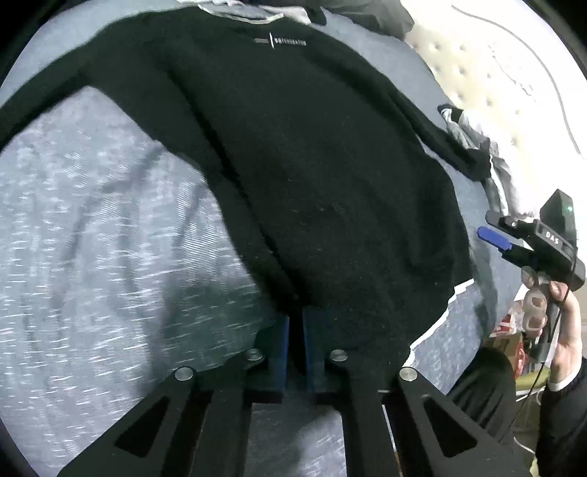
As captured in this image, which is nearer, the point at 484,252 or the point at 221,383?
the point at 221,383

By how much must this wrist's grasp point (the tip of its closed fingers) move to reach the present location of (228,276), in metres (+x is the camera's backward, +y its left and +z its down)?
(-0.006, 0.041, -0.018)

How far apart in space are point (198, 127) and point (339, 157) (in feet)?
0.425

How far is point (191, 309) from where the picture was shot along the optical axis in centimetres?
12.0

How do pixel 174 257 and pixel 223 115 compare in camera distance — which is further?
pixel 223 115

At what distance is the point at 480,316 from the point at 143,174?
449 millimetres

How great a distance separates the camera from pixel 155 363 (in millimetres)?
98

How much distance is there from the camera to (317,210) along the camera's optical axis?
0.160 metres

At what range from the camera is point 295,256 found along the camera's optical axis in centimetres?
14.4

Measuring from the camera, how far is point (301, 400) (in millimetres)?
124

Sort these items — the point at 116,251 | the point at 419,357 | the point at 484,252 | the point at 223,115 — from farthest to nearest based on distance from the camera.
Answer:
the point at 484,252 > the point at 419,357 > the point at 223,115 > the point at 116,251

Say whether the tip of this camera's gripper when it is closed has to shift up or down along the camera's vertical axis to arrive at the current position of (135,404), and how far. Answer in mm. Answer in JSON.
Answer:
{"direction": "down", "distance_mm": 54}

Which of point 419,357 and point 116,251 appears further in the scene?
point 419,357

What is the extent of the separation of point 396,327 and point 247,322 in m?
0.109

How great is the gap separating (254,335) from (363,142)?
0.716 feet

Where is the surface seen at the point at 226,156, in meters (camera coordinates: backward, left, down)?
(-0.156, 0.052, -0.070)

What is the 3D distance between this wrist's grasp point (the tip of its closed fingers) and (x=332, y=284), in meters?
0.032

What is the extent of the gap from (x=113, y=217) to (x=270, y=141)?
12.7 centimetres

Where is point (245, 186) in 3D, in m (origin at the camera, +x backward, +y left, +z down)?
(-0.154, 0.035, -0.045)

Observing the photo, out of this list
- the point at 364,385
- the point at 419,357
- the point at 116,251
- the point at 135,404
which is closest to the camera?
the point at 364,385

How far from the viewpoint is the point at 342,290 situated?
147mm

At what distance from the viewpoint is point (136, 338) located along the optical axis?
0.322ft

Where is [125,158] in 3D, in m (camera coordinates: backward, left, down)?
(-0.123, 0.126, -0.068)

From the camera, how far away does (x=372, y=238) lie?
0.183 meters

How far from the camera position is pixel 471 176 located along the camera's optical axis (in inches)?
15.90

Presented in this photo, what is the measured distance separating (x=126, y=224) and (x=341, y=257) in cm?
14.7

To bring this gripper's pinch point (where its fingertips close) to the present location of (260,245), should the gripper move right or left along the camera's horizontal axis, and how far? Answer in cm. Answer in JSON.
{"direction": "left", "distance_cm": 2.2}
